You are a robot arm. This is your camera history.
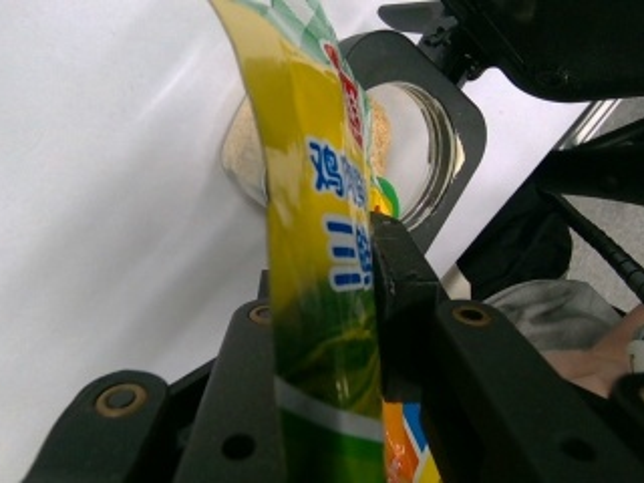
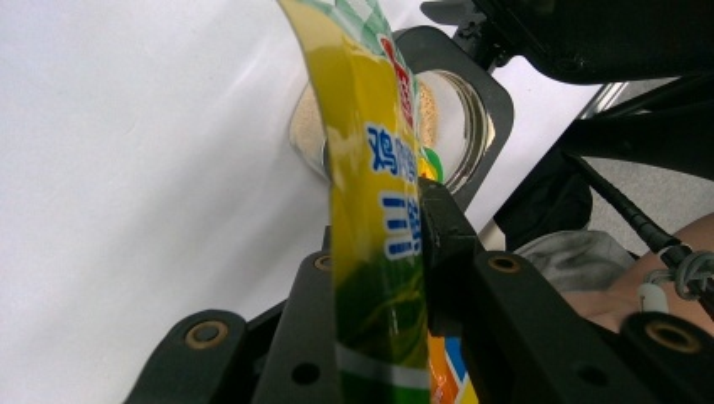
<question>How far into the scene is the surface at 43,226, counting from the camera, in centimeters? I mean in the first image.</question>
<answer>It's about 18.5 centimetres away.</answer>
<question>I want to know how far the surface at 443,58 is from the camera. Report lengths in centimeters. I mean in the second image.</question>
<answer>Estimated at 14.3 centimetres.</answer>
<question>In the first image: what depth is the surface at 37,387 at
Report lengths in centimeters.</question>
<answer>20.7 centimetres, roughly.</answer>
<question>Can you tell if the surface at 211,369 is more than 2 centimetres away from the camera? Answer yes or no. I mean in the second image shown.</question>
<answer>yes</answer>
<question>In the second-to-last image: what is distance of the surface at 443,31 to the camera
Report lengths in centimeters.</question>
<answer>Close to 14.9 centimetres.</answer>
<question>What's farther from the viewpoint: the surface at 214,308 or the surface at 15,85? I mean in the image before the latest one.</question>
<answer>The surface at 214,308 is deeper.</answer>
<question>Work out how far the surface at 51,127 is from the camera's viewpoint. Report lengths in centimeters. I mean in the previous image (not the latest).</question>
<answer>About 17.5 centimetres.</answer>
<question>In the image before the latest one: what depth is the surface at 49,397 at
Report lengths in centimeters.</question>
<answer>About 21.2 centimetres from the camera.</answer>
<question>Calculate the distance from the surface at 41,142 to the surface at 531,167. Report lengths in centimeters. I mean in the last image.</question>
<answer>Best guess: 31.6 centimetres.</answer>
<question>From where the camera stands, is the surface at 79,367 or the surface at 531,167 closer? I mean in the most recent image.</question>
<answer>The surface at 79,367 sits closer.</answer>
